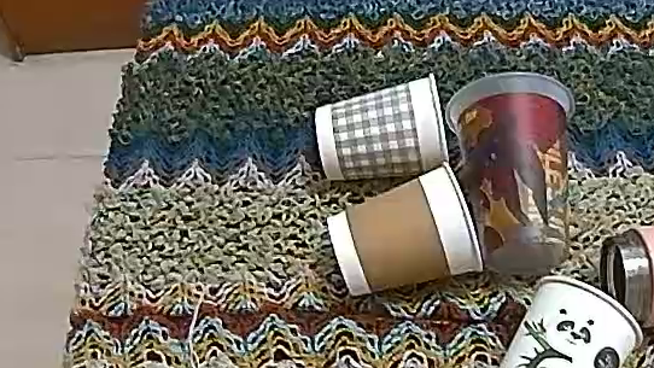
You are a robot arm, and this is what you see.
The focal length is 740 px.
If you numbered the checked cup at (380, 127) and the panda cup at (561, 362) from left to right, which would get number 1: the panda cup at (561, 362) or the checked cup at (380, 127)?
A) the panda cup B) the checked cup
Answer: B
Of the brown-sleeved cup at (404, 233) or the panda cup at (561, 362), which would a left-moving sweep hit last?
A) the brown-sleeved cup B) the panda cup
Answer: A
